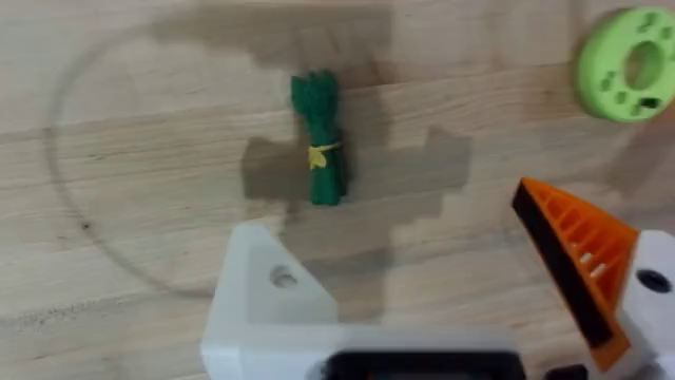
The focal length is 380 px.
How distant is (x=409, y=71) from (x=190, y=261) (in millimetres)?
229

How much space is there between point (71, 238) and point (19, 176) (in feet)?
0.18

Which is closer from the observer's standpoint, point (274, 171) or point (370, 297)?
point (274, 171)

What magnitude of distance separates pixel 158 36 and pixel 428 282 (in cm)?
29.1

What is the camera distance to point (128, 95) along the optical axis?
27.3cm

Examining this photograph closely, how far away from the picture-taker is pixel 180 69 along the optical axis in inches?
10.82

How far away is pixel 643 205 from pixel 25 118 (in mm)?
517

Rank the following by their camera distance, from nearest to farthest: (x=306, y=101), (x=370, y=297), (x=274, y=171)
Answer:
1. (x=306, y=101)
2. (x=274, y=171)
3. (x=370, y=297)

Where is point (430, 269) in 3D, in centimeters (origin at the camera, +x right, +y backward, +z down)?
(8.6, -34.2, 6.7)

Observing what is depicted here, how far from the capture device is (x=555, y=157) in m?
0.34

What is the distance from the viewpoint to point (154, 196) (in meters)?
0.29

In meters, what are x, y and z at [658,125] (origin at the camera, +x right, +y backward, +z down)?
(0.293, -0.348, -0.062)

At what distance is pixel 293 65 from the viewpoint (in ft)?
0.94

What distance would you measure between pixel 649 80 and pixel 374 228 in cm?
25.7

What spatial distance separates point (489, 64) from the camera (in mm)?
312

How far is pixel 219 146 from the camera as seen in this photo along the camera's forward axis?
11.39 inches

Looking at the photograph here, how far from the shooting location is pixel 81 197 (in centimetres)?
28.1

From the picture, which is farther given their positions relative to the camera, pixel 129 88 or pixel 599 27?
pixel 599 27

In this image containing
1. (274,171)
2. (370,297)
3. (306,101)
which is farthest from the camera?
(370,297)

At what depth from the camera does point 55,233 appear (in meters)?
0.28

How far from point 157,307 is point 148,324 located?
17mm

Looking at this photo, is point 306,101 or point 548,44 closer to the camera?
point 306,101

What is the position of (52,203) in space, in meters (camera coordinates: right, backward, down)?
(-0.205, -0.279, 0.007)
